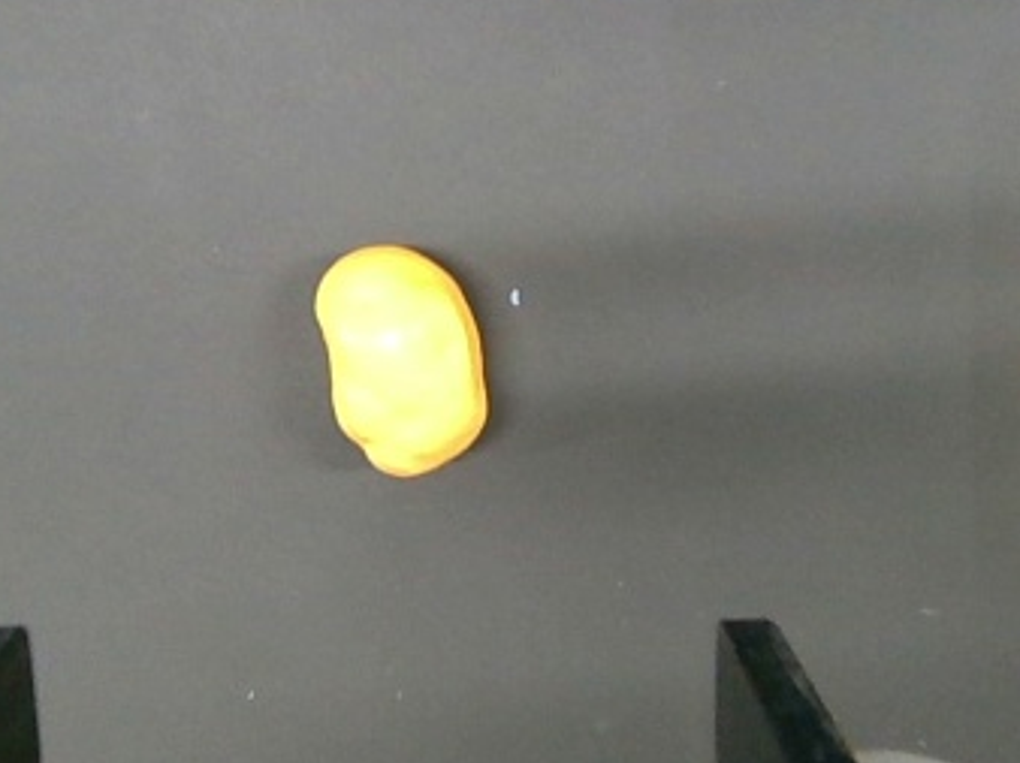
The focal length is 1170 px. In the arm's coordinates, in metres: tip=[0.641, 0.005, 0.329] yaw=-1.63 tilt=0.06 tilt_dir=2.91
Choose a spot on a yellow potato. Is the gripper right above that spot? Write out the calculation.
Yellow potato: at (393, 312)
Going straight down, the gripper lands at: (434, 308)
Offset right in the image ~ -0.016 m
Offset up in the image ~ -0.001 m
Image right, in the arm's axes = (cos(yaw), sin(yaw)) = (cos(-1.63), sin(-1.63)) = (-0.059, -0.998)
Image up, in the arm's axes = (-sin(yaw), cos(yaw)) = (0.998, -0.059)
Move = offset right * image right + offset up * image up = -0.016 * (-0.059, -0.998) + (-0.001) * (0.998, -0.059) = (0.000, 0.016) m
Target = tip + move = (0.641, 0.005) + (0.000, 0.016) = (0.641, 0.021) m
Distance to move = sqrt(0.000**2 + 0.016**2) = 0.016 m
Lined up (within 0.02 m)? 0.016 < 0.02, so yes
